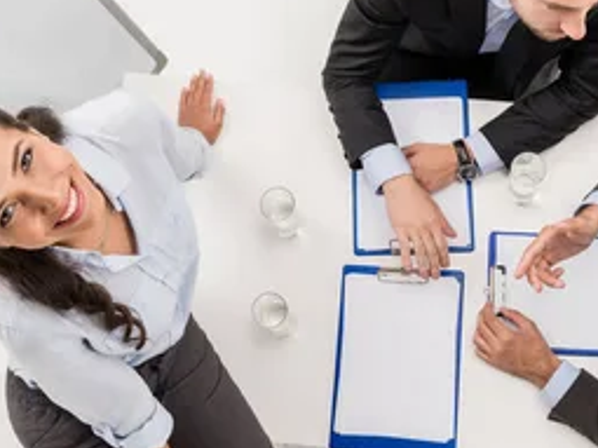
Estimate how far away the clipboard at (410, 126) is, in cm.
172.2
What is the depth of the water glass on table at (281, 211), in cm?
159.0
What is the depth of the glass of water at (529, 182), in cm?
161.1
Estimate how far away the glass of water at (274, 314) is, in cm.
153.7
